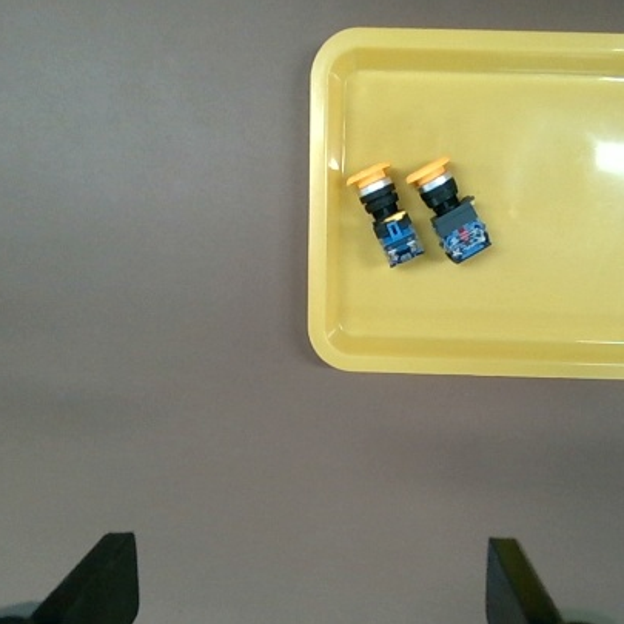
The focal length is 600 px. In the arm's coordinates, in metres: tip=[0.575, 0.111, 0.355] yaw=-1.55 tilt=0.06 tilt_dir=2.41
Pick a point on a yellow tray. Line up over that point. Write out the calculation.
Yellow tray: pixel (530, 355)
Spot straight below the gripper: (355, 340)
Error right in the image ~ 0.146 m
Error up in the image ~ -0.012 m
Image right, in the arm's axes = (cos(yaw), sin(yaw)) = (cos(-1.55), sin(-1.55)) = (0.021, -1.000)
Image up, in the arm's axes = (-sin(yaw), cos(yaw)) = (1.000, 0.021)
Move = error right * image right + error up * image up = 0.146 * (0.021, -1.000) + (-0.012) * (1.000, 0.021) = (-0.009, -0.146) m
Target = tip + move = (0.575, 0.111) + (-0.009, -0.146) = (0.566, -0.035) m
Length of the move = sqrt((-0.009)**2 + (-0.146)**2) = 0.146 m
Lined up to begin with (within 0.02 m)? 0.146 >= 0.02, so no
